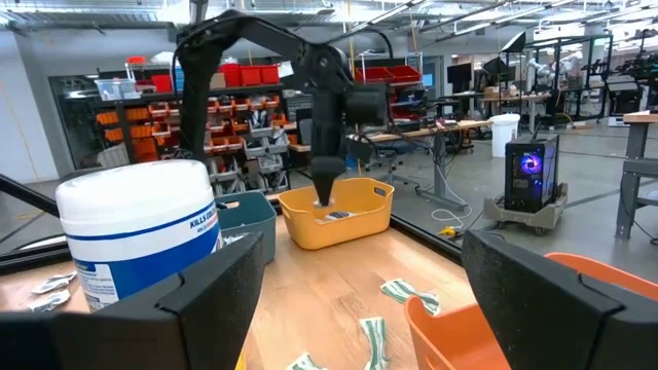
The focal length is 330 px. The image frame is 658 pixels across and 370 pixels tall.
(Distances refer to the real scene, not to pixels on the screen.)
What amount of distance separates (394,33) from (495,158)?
96.56 inches

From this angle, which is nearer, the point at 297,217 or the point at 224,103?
the point at 297,217

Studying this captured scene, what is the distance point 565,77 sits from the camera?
4855 mm

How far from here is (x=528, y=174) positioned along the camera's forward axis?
2291 millimetres

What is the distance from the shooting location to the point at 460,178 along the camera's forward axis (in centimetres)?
379.2

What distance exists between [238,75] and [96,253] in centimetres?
213.1

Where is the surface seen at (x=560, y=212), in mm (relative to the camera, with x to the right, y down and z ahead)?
(1715, 189, 2459)

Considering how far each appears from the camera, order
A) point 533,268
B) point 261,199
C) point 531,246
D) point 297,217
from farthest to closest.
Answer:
point 531,246 > point 261,199 > point 297,217 > point 533,268

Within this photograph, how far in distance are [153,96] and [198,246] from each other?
6.966 feet

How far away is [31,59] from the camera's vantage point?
4210 millimetres

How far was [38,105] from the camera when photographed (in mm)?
4189

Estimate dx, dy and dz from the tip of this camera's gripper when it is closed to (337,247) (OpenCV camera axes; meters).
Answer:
(0.002, 0.087, 0.475)

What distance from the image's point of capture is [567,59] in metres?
4.836

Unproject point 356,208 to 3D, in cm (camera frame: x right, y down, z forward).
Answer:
(5.5, 4.6, 71.3)

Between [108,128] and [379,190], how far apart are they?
7.326ft

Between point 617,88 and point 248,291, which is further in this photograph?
point 617,88

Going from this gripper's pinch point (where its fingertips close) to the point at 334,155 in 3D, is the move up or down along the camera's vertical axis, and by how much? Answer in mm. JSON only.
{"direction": "up", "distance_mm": 73}

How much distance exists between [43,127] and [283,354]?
17.686ft

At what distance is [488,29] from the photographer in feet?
17.191

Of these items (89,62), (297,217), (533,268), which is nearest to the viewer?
(533,268)

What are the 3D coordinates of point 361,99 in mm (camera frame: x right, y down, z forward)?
(51, -145, 551)

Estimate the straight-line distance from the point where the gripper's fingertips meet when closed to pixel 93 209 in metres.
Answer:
0.192

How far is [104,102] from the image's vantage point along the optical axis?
6.366 ft

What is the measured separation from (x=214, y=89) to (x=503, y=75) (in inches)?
169.67

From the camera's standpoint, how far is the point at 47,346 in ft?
0.116

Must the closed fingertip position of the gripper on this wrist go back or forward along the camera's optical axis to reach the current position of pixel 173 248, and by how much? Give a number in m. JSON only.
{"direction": "forward", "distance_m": 0.119}

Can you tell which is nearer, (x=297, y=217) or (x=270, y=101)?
(x=297, y=217)
